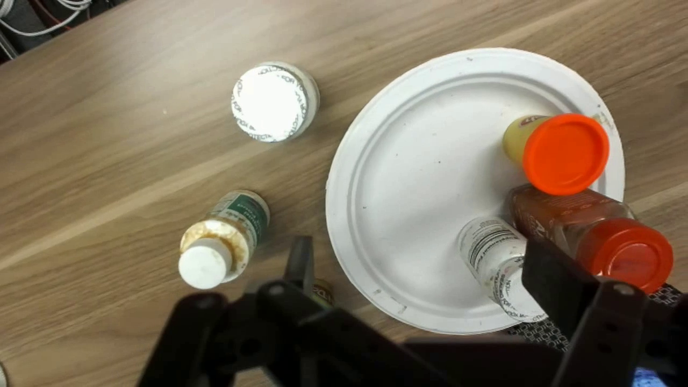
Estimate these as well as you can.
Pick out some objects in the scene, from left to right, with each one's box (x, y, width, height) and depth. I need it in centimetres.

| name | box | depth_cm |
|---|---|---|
| white-lidded jar | [178, 190, 92, 99] | 21.9 |
| white-lidded jar | [231, 62, 89, 80] | 20.4 |
| white paper plate | [326, 48, 299, 286] | 29.6 |
| white-lidded jar | [458, 217, 89, 105] | 26.1 |
| yellow container orange lid | [503, 113, 107, 82] | 24.3 |
| red-capped spice jar | [507, 184, 166, 109] | 21.2 |

